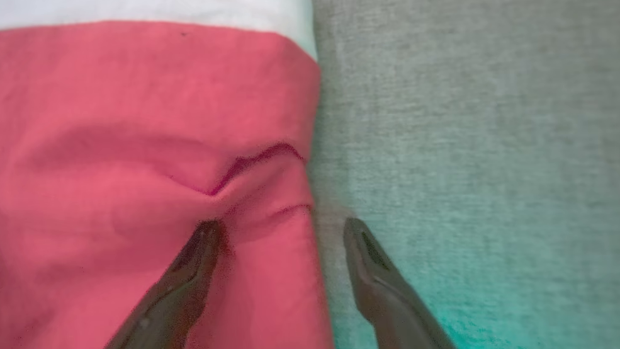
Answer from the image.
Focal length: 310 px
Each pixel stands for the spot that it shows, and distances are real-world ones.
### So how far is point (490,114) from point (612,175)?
1.3 in

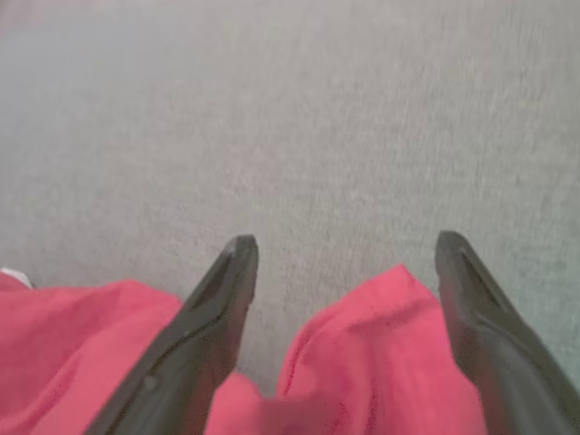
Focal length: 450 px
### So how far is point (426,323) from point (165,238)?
5.9 in

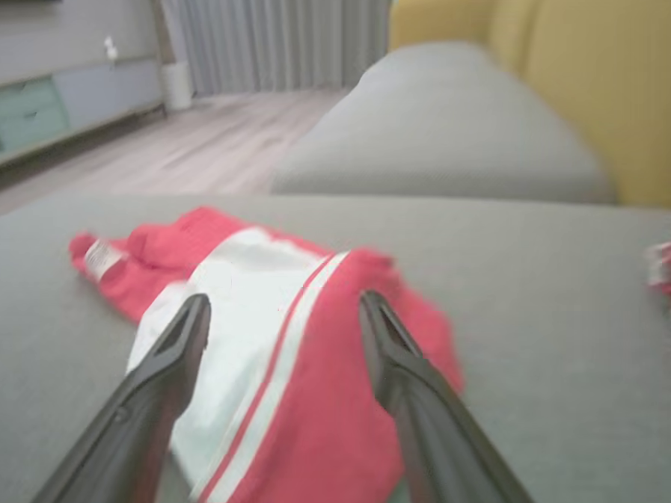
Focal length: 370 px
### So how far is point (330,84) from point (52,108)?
97.2 in

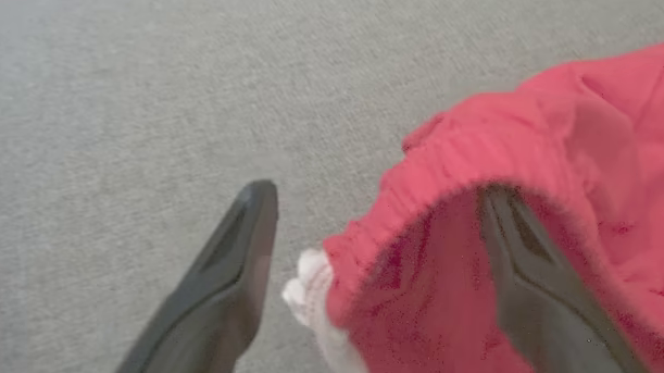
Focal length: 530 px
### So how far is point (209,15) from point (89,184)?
4.4 in

